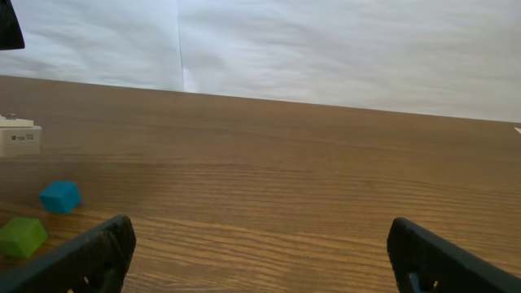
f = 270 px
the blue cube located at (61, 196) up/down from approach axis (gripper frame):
Down 11.5 centimetres.
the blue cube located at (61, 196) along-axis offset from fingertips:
16.1 centimetres.
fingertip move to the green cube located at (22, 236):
Left 22.9 centimetres, down 12.0 centimetres, forward 10.7 centimetres.
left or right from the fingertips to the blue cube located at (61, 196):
Left.
